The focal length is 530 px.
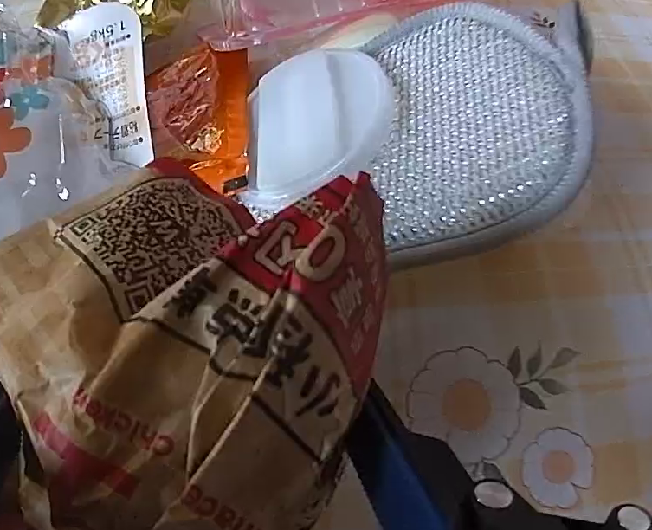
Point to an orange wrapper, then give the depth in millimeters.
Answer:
(201,106), 201 millimeters

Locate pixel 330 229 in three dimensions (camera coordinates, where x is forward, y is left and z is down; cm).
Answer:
(9.0, -0.1, -0.6)

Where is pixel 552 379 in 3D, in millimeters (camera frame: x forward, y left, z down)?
(166, -78, 38)

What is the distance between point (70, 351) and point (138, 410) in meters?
0.016

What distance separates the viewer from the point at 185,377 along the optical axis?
0.085 metres

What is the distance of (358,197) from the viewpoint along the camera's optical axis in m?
0.099

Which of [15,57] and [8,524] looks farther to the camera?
[15,57]

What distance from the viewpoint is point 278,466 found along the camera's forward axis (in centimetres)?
8.6

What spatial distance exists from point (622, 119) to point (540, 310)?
0.130 metres

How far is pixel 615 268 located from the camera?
0.621ft

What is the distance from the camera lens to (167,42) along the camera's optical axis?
0.259 m

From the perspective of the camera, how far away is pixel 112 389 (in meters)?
0.081

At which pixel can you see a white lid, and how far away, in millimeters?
(313, 113), 167 millimeters

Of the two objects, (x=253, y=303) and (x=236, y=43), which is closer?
(x=253, y=303)

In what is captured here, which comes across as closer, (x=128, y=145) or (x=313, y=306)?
(x=313, y=306)

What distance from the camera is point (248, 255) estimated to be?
91 mm

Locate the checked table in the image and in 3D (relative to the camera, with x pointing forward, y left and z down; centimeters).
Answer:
(614, 305), at (18.0, -11.1, 1.5)

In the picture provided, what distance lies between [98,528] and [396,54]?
166mm

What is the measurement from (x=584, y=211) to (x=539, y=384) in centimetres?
8.1

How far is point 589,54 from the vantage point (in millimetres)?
147
